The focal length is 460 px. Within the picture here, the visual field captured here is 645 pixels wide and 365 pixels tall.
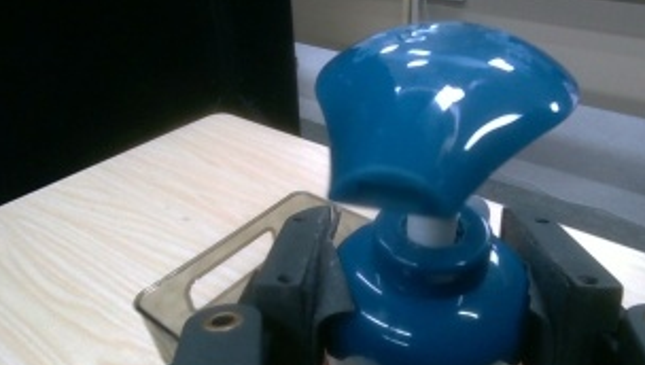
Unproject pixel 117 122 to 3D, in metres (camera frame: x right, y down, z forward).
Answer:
(-0.526, -0.155, 1.271)

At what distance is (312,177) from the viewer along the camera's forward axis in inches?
21.67

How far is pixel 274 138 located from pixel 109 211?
221 mm

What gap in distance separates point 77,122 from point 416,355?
1.259 meters

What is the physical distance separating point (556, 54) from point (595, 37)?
0.395 feet

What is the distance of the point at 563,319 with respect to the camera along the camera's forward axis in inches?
2.69

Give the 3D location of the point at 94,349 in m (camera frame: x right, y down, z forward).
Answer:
(-0.171, 0.126, 0.360)

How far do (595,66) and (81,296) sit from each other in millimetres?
1506

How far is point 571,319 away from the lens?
67 mm

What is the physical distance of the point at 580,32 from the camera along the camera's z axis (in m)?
1.359

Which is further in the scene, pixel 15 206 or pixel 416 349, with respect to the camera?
pixel 15 206

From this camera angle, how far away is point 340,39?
75.89 inches

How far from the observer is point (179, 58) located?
4.537 ft

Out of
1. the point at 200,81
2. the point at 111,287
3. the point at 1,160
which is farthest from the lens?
the point at 200,81

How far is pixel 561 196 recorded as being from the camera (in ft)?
5.315

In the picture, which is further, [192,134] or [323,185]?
[192,134]

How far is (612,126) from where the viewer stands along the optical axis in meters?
2.028
